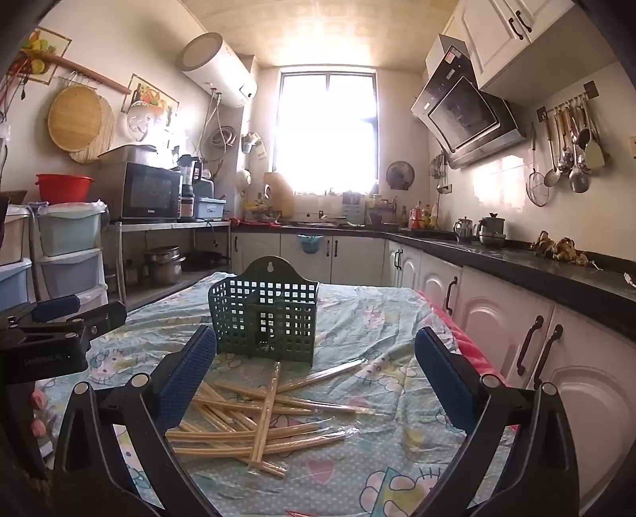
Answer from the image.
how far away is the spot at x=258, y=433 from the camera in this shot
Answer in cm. 20.3 centimeters
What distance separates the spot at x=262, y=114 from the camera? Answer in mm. 2348 millimeters
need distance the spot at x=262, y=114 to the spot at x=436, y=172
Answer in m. 1.958 meters
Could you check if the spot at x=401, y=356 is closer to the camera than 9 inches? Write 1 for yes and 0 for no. 0
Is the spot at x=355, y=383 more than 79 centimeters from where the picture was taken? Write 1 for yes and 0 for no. 0
